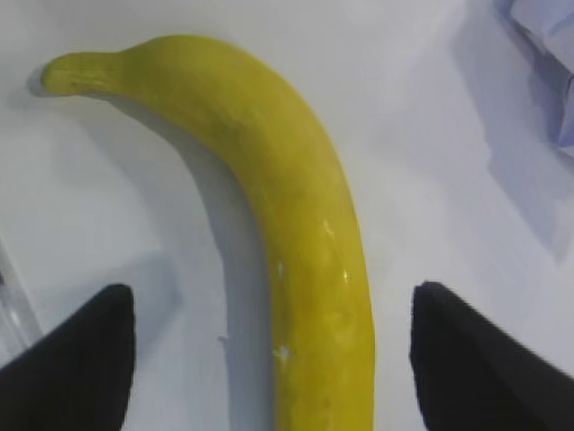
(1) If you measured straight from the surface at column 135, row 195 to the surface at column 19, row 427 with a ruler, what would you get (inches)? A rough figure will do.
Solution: approx. 6in
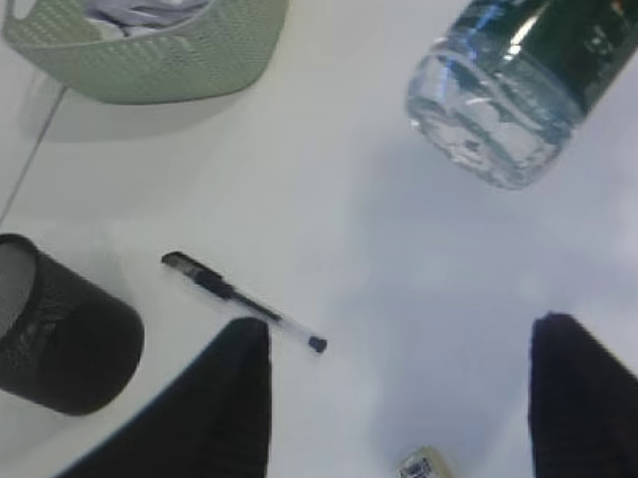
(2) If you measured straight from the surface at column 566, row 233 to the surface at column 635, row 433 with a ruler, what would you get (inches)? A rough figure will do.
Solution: approx. 15in
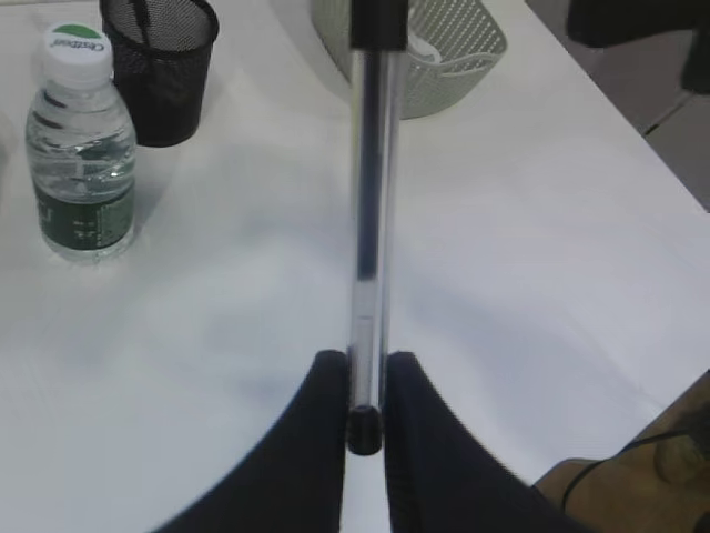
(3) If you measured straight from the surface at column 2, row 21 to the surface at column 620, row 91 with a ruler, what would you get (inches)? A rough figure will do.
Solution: approx. 70in
